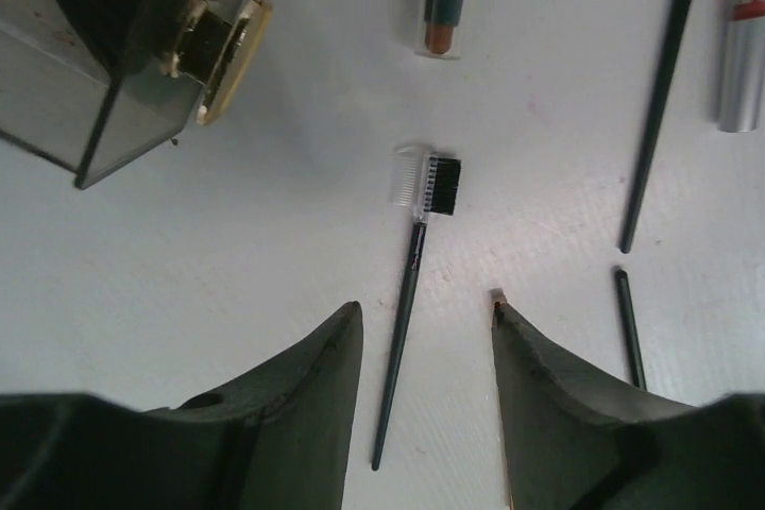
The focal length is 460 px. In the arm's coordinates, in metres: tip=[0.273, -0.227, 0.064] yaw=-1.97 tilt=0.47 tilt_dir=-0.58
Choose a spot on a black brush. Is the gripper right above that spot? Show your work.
Black brush: pixel (427, 170)
Spot straight below the gripper: (417, 250)
Offset right in the picture ≈ 0.005 m
Offset up in the picture ≈ 0.035 m
Picture right, in the arm's axes = (cos(yaw), sin(yaw)) = (cos(-1.97), sin(-1.97)) = (-0.389, -0.921)
Picture up, in the arm's axes = (-sin(yaw), cos(yaw)) = (0.921, -0.389)
Move = offset right * picture right + offset up * picture up = 0.005 * (-0.389, -0.921) + 0.035 * (0.921, -0.389) = (0.030, -0.018) m
Target = tip + move = (0.273, -0.227) + (0.030, -0.018) = (0.303, -0.245) m
Length of the move = sqrt(0.030^2 + (-0.018)^2) = 0.035 m
Lined up (within 0.02 m)? 0.035 >= 0.02, so no
